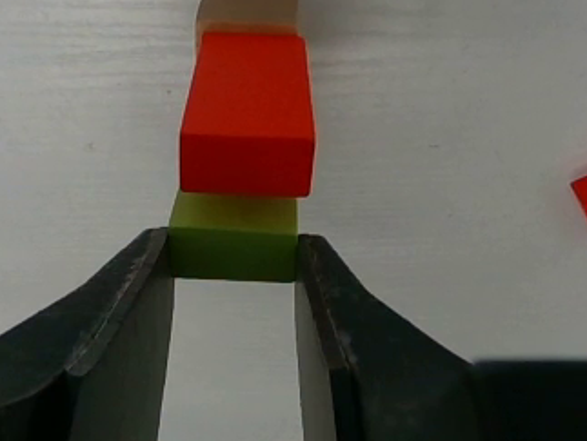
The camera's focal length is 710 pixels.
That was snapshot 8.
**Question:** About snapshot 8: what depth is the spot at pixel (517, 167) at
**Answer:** 21.5 centimeters

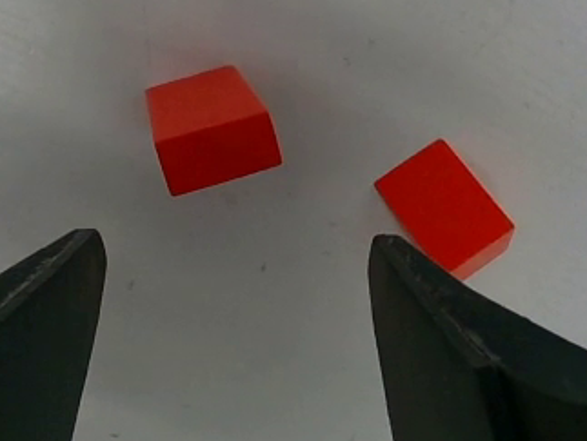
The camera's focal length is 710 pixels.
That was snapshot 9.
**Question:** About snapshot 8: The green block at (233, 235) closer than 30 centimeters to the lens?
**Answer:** yep

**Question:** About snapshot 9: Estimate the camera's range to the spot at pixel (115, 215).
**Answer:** 19.9 centimeters

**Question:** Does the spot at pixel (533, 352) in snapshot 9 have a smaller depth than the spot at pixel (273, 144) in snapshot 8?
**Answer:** yep

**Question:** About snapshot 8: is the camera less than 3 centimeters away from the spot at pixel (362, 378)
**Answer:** nope

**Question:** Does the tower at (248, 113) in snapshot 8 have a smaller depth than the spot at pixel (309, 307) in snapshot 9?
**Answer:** yep

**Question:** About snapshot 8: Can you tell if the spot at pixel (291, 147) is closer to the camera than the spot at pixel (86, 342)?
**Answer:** nope

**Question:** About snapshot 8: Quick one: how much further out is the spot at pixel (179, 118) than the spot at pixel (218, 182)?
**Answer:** 7.5 centimeters

